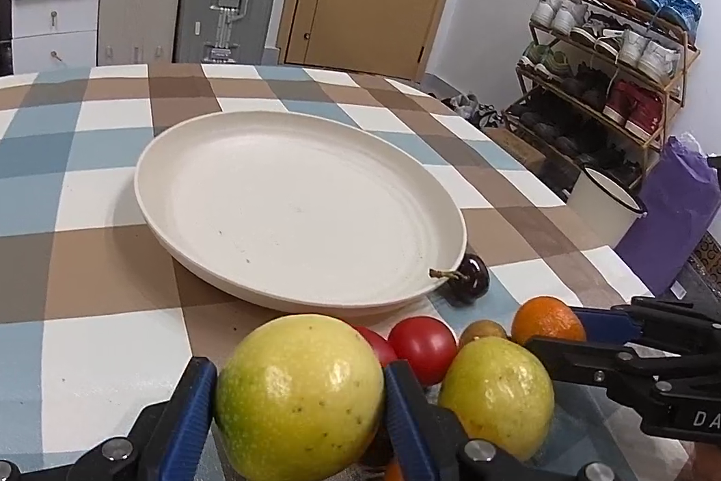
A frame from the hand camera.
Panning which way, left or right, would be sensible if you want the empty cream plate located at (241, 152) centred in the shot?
Left
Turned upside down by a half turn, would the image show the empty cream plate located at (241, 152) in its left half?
No
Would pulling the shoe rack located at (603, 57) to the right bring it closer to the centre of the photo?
No
